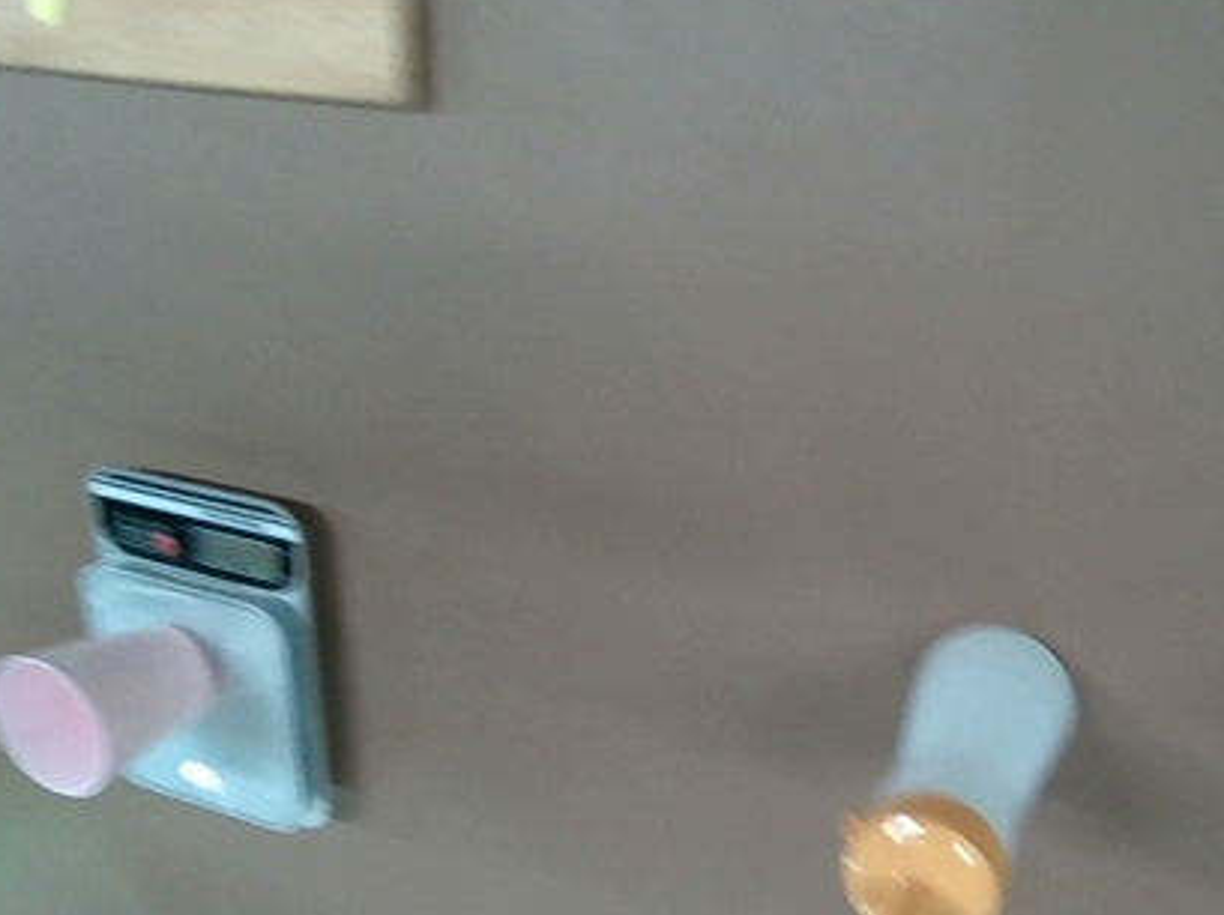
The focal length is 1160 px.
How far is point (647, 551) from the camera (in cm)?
56.4
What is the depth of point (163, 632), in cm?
63.6
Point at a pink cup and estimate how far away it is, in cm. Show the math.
Location: (76, 710)
Edge pixels: (89, 640), (119, 765)
Apparent span = √((119 - 89)² + (765 - 640)²) = 129 px
Real span ≈ 6.7 cm
Depth = focal length × real span / apparent span = 1160 × 6.7 / 129 = 60.2 cm
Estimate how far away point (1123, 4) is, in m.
0.411
